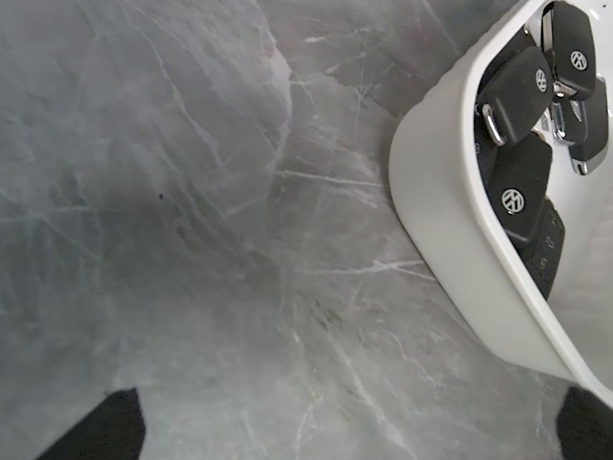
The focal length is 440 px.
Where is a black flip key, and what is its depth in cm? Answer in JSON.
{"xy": [568, 44], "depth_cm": 27.7}
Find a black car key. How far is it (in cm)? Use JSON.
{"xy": [520, 171], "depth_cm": 23.9}
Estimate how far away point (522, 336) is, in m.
0.183
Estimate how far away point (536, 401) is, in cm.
24.2
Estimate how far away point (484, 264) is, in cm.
17.2
